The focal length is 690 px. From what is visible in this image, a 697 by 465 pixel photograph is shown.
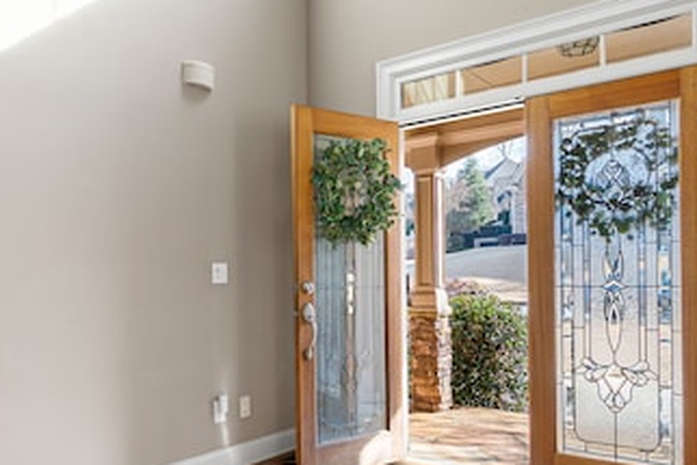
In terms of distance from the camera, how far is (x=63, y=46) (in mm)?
3301

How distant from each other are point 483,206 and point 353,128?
4.31 m

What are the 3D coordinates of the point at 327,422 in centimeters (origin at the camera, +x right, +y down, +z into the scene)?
(-13, 113, 407)

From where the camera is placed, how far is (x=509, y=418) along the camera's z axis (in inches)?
239

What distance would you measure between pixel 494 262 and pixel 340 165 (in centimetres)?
439

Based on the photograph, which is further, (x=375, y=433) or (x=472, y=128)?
(x=472, y=128)

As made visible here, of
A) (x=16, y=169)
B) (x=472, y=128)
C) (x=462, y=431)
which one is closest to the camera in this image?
(x=16, y=169)

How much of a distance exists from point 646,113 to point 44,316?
311cm

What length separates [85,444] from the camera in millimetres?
3273

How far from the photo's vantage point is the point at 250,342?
14.3 feet

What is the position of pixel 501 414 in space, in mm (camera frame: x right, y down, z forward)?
(1329, 1622, 6280)

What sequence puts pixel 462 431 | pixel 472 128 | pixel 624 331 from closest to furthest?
pixel 624 331 → pixel 462 431 → pixel 472 128

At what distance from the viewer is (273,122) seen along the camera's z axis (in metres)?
4.63

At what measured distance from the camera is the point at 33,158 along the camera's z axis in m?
3.12

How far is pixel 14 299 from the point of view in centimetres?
299

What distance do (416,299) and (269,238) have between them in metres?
2.46

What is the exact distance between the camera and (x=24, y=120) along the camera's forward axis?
309cm

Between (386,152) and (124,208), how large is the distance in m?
1.69

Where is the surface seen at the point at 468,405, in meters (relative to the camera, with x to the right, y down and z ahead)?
(1.13, 1.68, 6.78)

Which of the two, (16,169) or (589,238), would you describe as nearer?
(16,169)

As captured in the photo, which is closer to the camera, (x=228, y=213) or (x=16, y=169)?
(x=16, y=169)

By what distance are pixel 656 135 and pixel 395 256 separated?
5.24ft

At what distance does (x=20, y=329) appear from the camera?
3.01 meters
